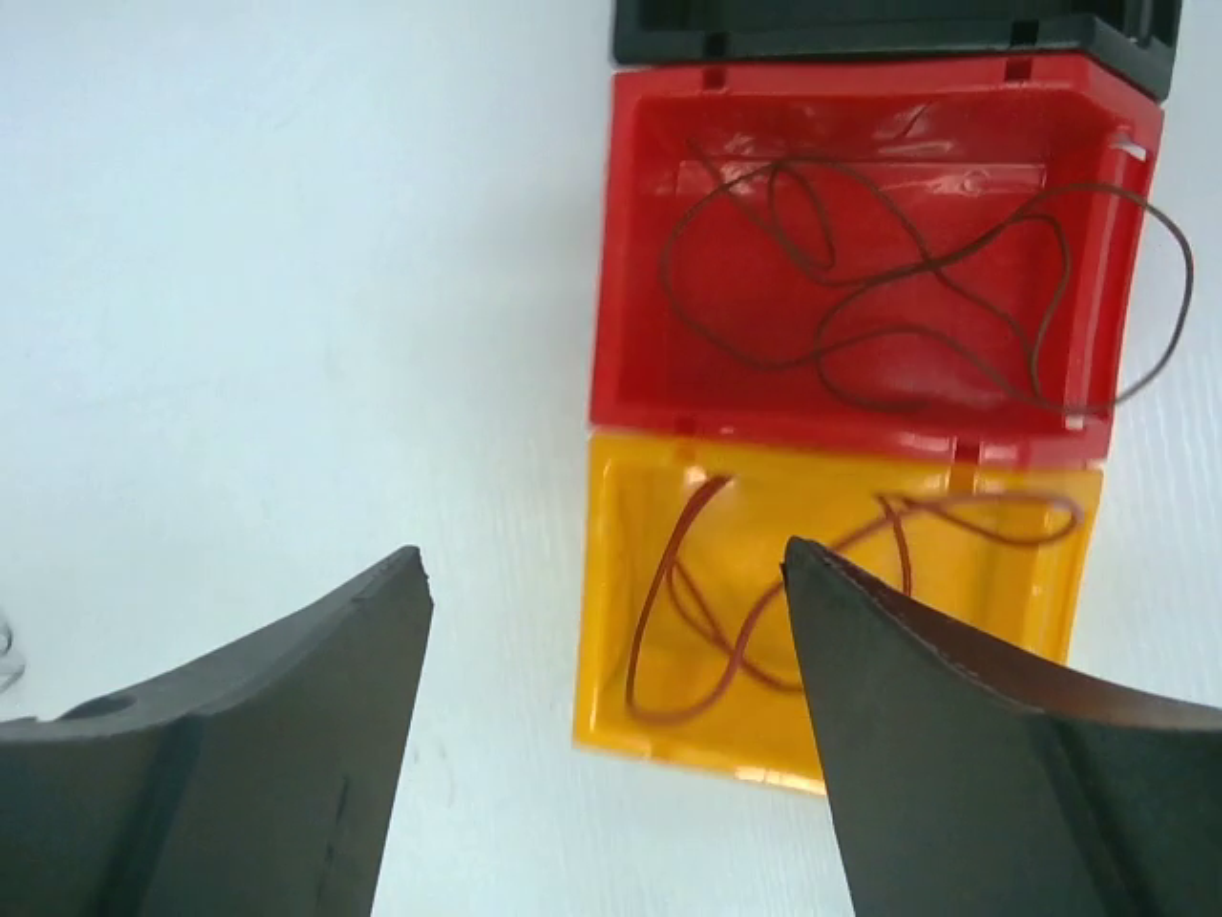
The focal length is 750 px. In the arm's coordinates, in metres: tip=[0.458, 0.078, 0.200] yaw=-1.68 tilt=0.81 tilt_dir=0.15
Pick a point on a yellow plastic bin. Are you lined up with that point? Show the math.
Yellow plastic bin: pixel (760, 495)
Going straight down, the gripper lands at: (723, 461)
Error right in the image: about 0.017 m
Error up in the image: about -0.015 m
Image right, in the arm's axes = (cos(yaw), sin(yaw)) = (cos(-1.68), sin(-1.68)) = (-0.109, -0.994)
Image up, in the arm's axes = (-sin(yaw), cos(yaw)) = (0.994, -0.109)
Move = error right * image right + error up * image up = 0.017 * (-0.109, -0.994) + (-0.015) * (0.994, -0.109) = (-0.017, -0.015) m
Goal = tip + move = (0.458, 0.078) + (-0.017, -0.015) = (0.441, 0.063) m
Length of the move = sqrt((-0.017)^2 + (-0.015)^2) = 0.023 m
Lined up (within 0.02 m)? 0.023 >= 0.02, so no
